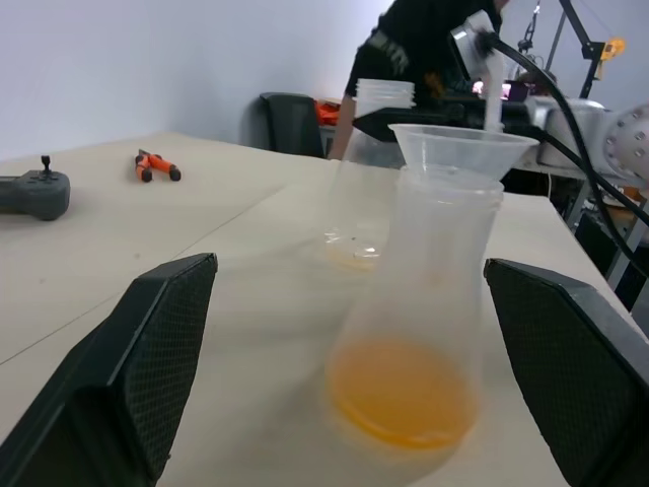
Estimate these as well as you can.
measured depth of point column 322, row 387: 244 mm
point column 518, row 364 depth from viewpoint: 84 mm
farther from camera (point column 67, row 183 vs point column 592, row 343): Point column 67, row 183
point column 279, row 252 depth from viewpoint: 418 mm
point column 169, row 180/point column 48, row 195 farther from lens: Point column 169, row 180
